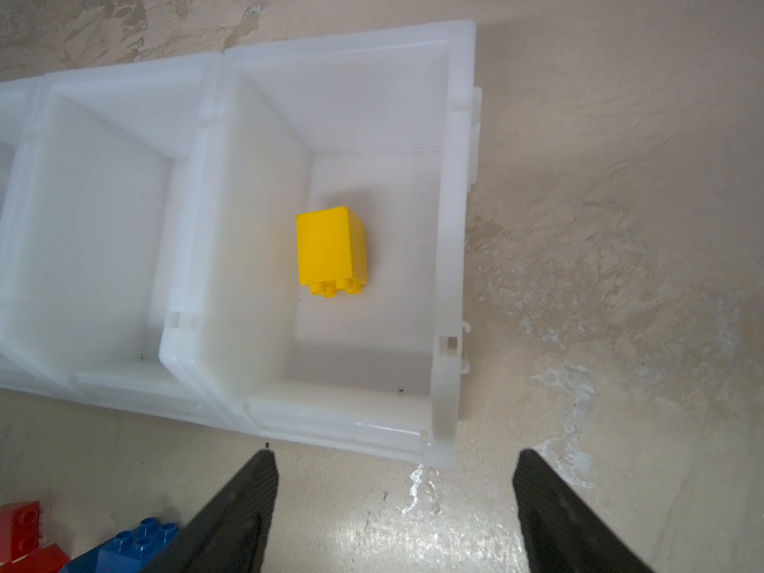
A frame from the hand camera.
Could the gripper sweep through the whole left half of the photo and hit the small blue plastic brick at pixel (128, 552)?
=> yes
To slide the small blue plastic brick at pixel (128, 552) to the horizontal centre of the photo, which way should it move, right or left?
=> right
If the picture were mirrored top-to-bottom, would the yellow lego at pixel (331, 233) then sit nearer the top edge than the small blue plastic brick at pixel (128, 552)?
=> no
